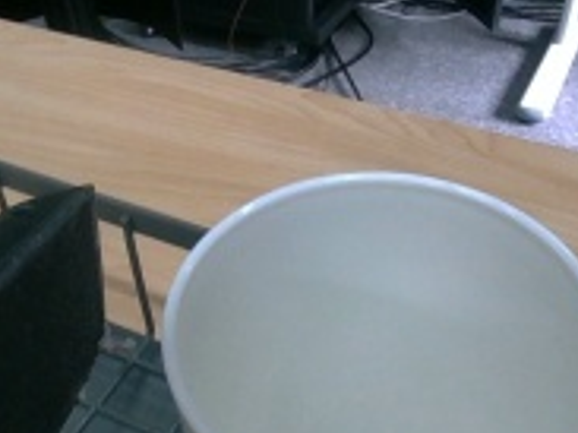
| depth of the spot at pixel (342, 263) (cm) | 15 |
| the spot at pixel (415, 99)/the spot at pixel (377, 267) closer to camera | spot at pixel (377, 267) |
| farther-by the spot at pixel (45, 71) vs the spot at pixel (412, 232) (cm) | 35 |
| camera range to the spot at pixel (538, 254) (cm) | 12 |
